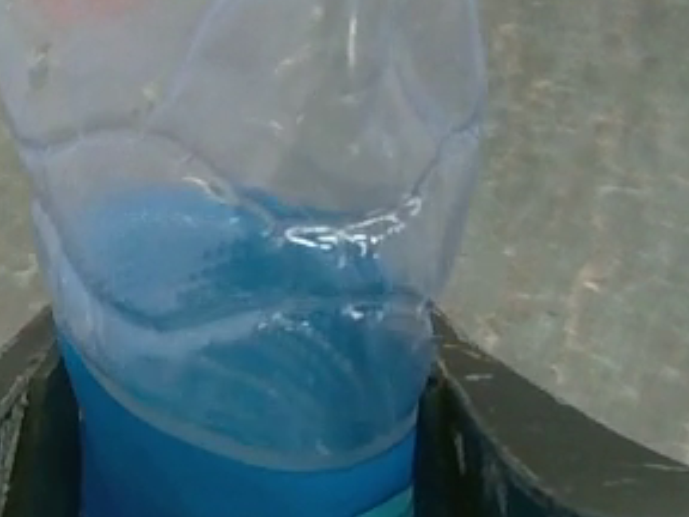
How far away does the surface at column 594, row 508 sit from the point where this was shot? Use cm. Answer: 6.6 centimetres.
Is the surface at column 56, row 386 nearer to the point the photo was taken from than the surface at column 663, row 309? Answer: Yes.
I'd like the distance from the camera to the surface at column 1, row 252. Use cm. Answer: 49.8 centimetres.
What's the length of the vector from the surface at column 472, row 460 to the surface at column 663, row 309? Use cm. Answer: 45.5 centimetres.
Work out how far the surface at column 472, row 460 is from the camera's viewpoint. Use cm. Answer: 8.6 centimetres.
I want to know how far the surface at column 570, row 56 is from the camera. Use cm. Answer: 59.5 centimetres.
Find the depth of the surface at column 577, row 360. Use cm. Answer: 49.6 centimetres.
